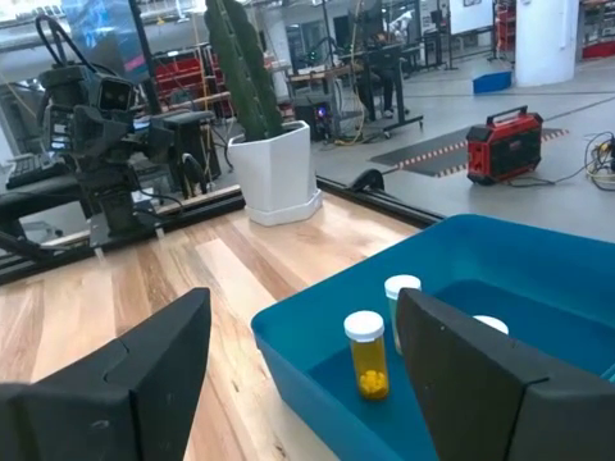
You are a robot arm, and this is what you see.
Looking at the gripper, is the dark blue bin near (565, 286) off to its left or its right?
Right
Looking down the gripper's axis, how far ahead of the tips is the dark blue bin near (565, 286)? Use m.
0.21 m
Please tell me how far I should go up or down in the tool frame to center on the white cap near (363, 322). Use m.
Down: 0.10 m
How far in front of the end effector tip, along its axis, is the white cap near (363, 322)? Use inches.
6 in
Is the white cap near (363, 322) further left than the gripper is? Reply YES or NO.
NO
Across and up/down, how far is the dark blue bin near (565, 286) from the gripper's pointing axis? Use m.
Right: 0.24 m and down: 0.11 m
